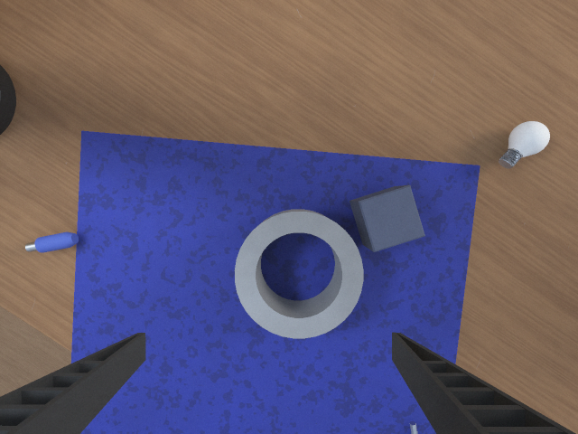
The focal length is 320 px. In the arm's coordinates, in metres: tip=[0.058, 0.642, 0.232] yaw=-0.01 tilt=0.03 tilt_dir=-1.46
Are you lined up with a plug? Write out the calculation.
Plug: at (52, 242)
Where the gripper would land: (282, 255)
Gap right in the image ≈ -0.223 m
Gap up in the image ≈ 0.017 m
Image right, in the arm's axes = (cos(yaw), sin(yaw)) = (cos(-0.01), sin(-0.01)) = (1.000, -0.010)
Image up, in the arm's axes = (-sin(yaw), cos(yaw)) = (0.010, 1.000)
Move = gap right × image right + gap up × image up = -0.223 × (1.000, -0.010) + 0.017 × (0.010, 1.000) = (-0.223, 0.019) m
New position = tip + move = (0.058, 0.642) + (-0.223, 0.019) = (-0.165, 0.661) m
Length of the move = √((-0.223)² + 0.019²) = 0.224 m
Lined up (within 0.02 m)? 0.224 ≥ 0.02, so no
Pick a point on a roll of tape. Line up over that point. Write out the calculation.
Roll of tape: at (312, 309)
Where the gripper would land: (282, 255)
Gap right in the image ≈ 0.027 m
Gap up in the image ≈ -0.046 m
Image right, in the arm's axes = (cos(yaw), sin(yaw)) = (cos(-0.01), sin(-0.01)) = (1.000, -0.010)
Image up, in the arm's axes = (-sin(yaw), cos(yaw)) = (0.010, 1.000)
Move = gap right × image right + gap up × image up = 0.027 × (1.000, -0.010) + (-0.046) × (0.010, 1.000) = (0.027, -0.046) m
New position = tip + move = (0.058, 0.642) + (0.027, -0.046) = (0.085, 0.596) m
Length of the move = √(0.027² + (-0.046)²) = 0.053 m
Lined up already (within 0.02 m)? 0.053 ≥ 0.02, so no
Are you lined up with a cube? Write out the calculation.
Cube: at (387, 218)
Where the gripper would land: (282, 255)
Gap right in the image ≈ 0.094 m
Gap up in the image ≈ 0.040 m
Image right, in the arm's axes = (cos(yaw), sin(yaw)) = (cos(-0.01), sin(-0.01)) = (1.000, -0.010)
Image up, in the arm's axes = (-sin(yaw), cos(yaw)) = (0.010, 1.000)
Move = gap right × image right + gap up × image up = 0.094 × (1.000, -0.010) + 0.040 × (0.010, 1.000) = (0.094, 0.039) m
New position = tip + move = (0.058, 0.642) + (0.094, 0.039) = (0.152, 0.681) m
Length of the move = √(0.094² + 0.039²) = 0.102 m
Lined up (within 0.02 m)? 0.102 ≥ 0.02, so no
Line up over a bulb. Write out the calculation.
Bulb: at (525, 142)
Where the gripper would land: (282, 255)
Gap right in the image ≈ 0.224 m
Gap up in the image ≈ 0.106 m
Image right, in the arm's axes = (cos(yaw), sin(yaw)) = (cos(-0.01), sin(-0.01)) = (1.000, -0.010)
Image up, in the arm's axes = (-sin(yaw), cos(yaw)) = (0.010, 1.000)
Move = gap right × image right + gap up × image up = 0.224 × (1.000, -0.010) + 0.106 × (0.010, 1.000) = (0.225, 0.104) m
New position = tip + move = (0.058, 0.642) + (0.225, 0.104) = (0.283, 0.746) m
Length of the move = √(0.225² + 0.104²) = 0.248 m
Lined up already (within 0.02 m)? 0.248 ≥ 0.02, so no
